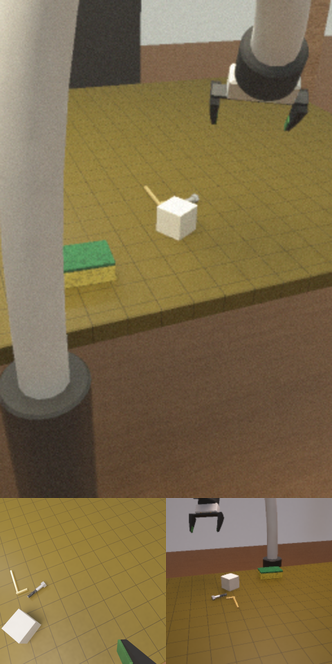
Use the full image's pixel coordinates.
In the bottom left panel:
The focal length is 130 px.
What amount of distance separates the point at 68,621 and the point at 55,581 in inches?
3.79

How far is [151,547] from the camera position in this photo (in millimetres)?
364

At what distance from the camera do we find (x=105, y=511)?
0.419 m

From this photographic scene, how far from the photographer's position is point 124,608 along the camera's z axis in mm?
291

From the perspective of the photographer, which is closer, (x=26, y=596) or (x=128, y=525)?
(x=26, y=596)

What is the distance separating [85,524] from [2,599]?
30.1cm

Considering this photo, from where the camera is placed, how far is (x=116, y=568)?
1.092 ft

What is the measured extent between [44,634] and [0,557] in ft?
0.748

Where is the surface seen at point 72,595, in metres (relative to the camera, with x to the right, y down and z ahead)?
(-0.023, 0.032, 0.297)

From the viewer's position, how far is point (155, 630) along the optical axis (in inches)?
10.80

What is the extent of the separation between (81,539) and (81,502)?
0.157 meters

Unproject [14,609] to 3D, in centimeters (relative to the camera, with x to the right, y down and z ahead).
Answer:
(-14.8, 6.2, 27.6)

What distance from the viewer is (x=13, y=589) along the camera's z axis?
0.968 ft

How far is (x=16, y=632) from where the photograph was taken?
22.0 cm

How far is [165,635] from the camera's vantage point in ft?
0.890
